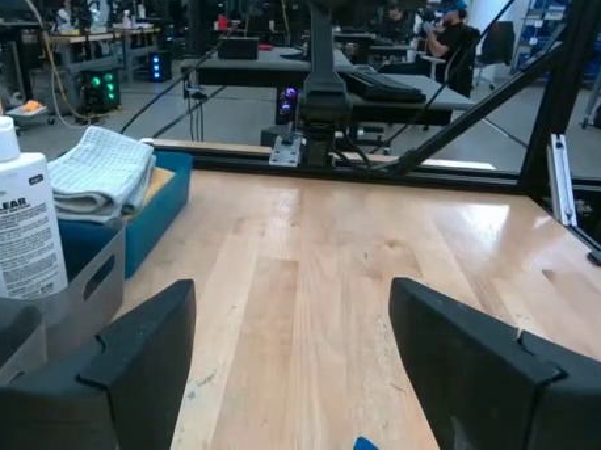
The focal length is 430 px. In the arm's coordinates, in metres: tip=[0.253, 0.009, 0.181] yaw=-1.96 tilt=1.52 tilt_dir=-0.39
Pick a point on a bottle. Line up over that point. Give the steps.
Bottle: pixel (4, 189)
Going straight down, the gripper lands: below the picture
Gap right in the picture ≈ -0.191 m
Gap up in the picture ≈ 0.200 m
Picture right, in the arm's axes = (cos(yaw), sin(yaw)) = (cos(-1.96), sin(-1.96)) = (-0.379, -0.925)
Picture up, in the arm's axes = (-sin(yaw), cos(yaw)) = (0.925, -0.379)
Move = gap right * picture right + gap up * picture up = -0.191 * (-0.379, -0.925) + 0.200 * (0.925, -0.379) = (0.257, 0.101) m
Goal = tip + move = (0.253, 0.009) + (0.257, 0.101) = (0.510, 0.110) m
Length of the move = sqrt(0.257^2 + 0.101^2) = 0.276 m
Lined up before moving (within 0.02 m)? 0.276 >= 0.02, so no
